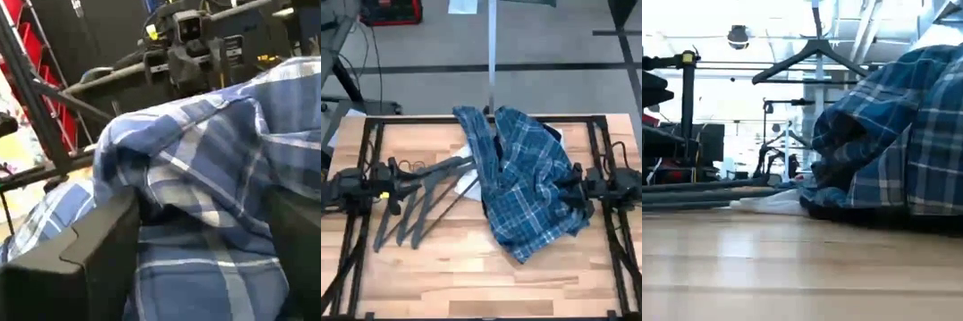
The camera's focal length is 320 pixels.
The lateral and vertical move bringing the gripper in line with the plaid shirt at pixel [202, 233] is 0.1 inches left and 0.3 inches down.
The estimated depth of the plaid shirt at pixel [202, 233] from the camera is 4.1 inches.
